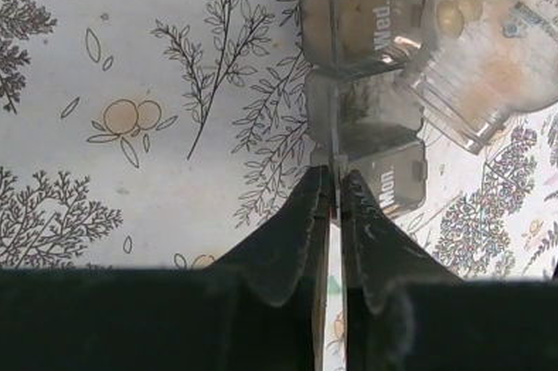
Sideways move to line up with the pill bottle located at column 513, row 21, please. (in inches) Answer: 1.9 in right
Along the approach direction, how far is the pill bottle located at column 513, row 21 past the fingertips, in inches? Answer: 1.2 in
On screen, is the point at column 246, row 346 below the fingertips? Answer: yes
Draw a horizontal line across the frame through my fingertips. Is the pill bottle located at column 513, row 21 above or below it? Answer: above
